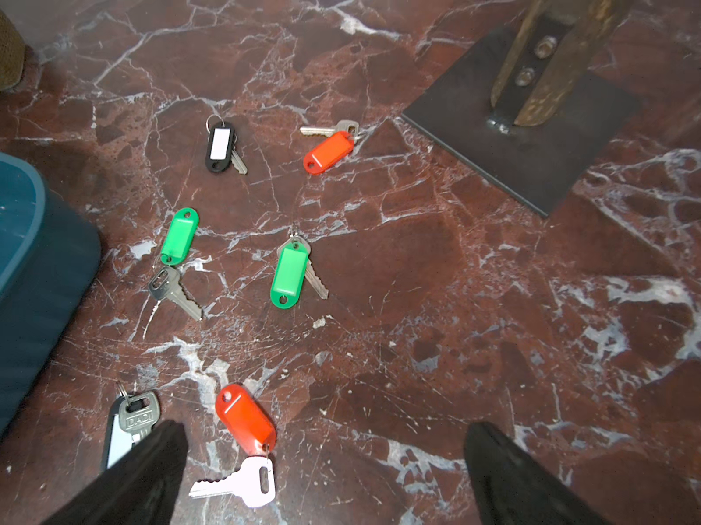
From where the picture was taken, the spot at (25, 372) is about 0.18 m away.
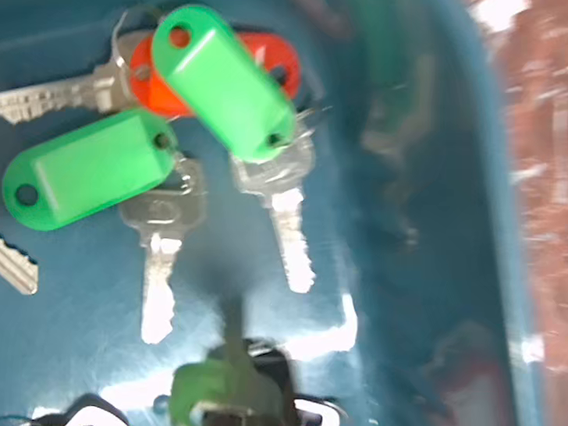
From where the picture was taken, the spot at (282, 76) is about 0.15 m away.
